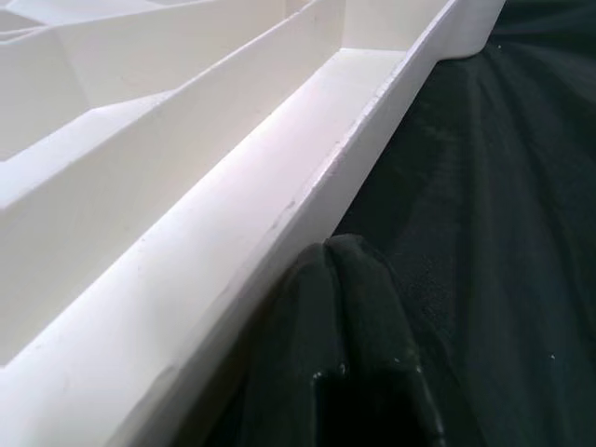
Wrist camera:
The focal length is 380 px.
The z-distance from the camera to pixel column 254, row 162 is 17.4 cm.
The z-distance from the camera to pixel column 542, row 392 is 9.5 cm.
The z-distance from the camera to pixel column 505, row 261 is 13.6 cm.
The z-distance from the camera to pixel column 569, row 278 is 13.0 cm.
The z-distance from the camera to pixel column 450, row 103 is 23.4 cm.
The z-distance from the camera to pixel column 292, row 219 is 7.6 cm.
